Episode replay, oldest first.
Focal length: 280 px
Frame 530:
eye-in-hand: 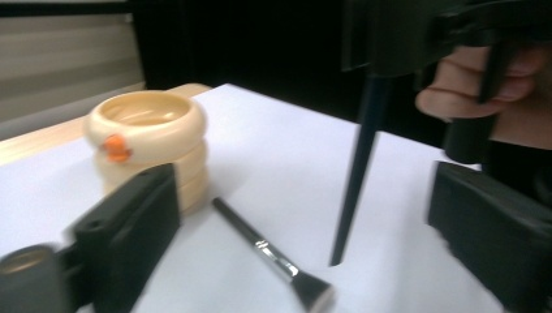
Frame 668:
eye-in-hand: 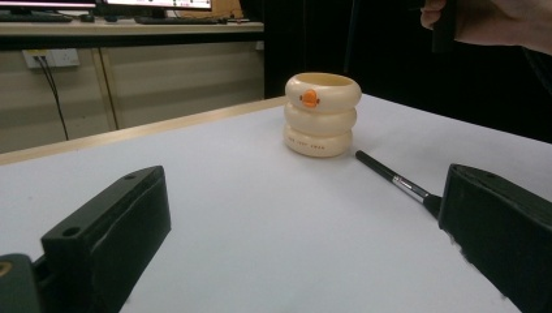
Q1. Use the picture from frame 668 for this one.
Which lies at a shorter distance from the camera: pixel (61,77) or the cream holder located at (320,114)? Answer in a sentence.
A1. Between pixel (61,77) and the cream holder located at (320,114), the lens is nearest to the cream holder located at (320,114).

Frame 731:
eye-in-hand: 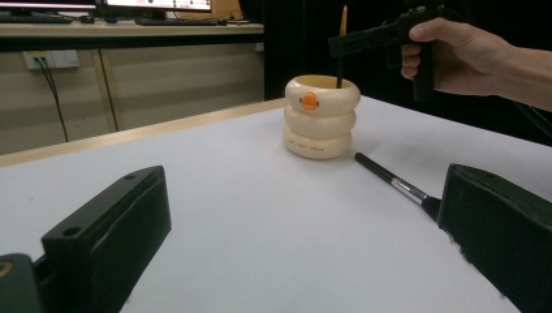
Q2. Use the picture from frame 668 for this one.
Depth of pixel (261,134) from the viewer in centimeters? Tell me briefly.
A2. Looking through the camera, pixel (261,134) is about 45.2 centimetres away.

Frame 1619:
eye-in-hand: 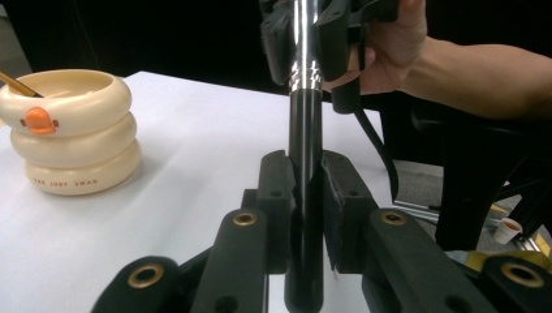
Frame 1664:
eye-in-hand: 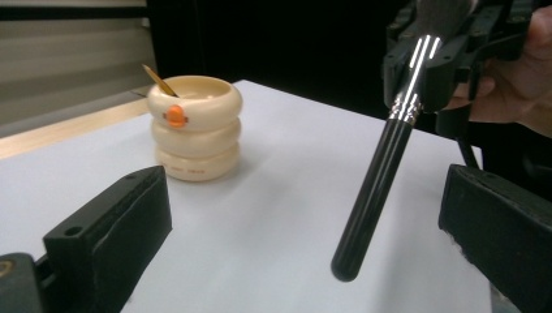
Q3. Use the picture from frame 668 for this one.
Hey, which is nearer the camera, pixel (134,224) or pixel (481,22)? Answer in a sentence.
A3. Of pixel (134,224) and pixel (481,22), the one in front from the camera's view is pixel (134,224).

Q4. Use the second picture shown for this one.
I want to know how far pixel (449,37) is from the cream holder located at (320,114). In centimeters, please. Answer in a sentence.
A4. Pixel (449,37) and the cream holder located at (320,114) are 17.6 centimetres apart.

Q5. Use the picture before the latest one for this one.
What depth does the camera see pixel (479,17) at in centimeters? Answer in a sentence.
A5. The estimated depth of pixel (479,17) from the camera is 80.7 centimetres.

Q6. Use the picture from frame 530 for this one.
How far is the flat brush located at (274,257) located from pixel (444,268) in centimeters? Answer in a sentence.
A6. The straight-line distance between the flat brush located at (274,257) and pixel (444,268) is 15.9 centimetres.

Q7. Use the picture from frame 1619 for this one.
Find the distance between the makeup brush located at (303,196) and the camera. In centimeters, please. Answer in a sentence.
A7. The distance between the lens and the makeup brush located at (303,196) is 9.0 centimetres.

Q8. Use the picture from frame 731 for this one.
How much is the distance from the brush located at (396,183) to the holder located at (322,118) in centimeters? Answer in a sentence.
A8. The segment joining the brush located at (396,183) and the holder located at (322,118) has a length of 12.0 centimetres.

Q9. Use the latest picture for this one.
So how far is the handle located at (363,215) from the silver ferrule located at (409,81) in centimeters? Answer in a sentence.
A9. In the real scene, the handle located at (363,215) and the silver ferrule located at (409,81) are separated by 6.6 centimetres, point to point.

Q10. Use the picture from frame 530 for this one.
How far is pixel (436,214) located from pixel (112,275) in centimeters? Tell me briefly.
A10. The distance from pixel (436,214) to pixel (112,275) is 9.0 centimetres.

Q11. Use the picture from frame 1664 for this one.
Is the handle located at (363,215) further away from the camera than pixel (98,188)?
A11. No

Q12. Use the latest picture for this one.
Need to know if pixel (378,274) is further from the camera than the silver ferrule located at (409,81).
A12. Yes

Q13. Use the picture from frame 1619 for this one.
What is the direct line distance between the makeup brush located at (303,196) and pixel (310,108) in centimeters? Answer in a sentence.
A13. Between the makeup brush located at (303,196) and pixel (310,108), the distance is 2.9 centimetres.

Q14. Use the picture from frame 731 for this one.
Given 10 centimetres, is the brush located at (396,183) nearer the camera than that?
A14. No

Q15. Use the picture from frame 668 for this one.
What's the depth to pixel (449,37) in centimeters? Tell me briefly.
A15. The depth of pixel (449,37) is 33.4 centimetres.

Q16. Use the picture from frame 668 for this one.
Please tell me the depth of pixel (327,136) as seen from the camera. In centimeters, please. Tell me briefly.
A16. The camera is separated from pixel (327,136) by 37.3 centimetres.

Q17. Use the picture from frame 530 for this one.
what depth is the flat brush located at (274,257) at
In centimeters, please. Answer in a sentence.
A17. The distance between the lens and the flat brush located at (274,257) is 24.0 centimetres.

